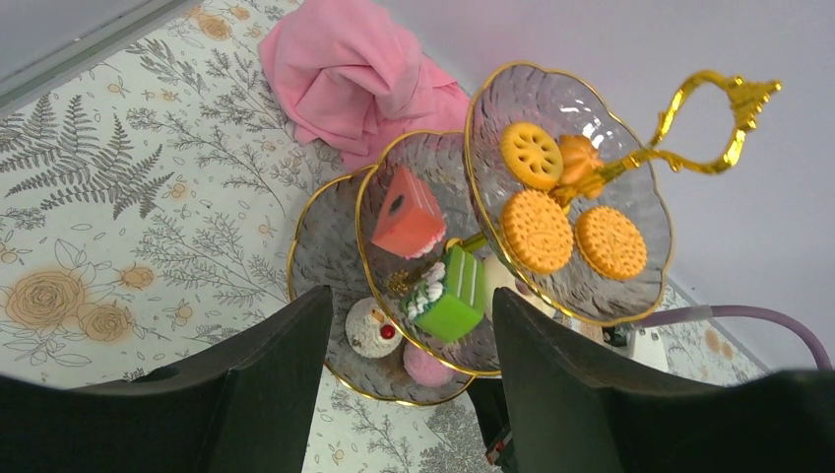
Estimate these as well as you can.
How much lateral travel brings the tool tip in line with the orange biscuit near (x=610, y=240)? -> Right 11.4 centimetres
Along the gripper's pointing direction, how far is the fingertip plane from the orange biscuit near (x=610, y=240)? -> 7.9 centimetres
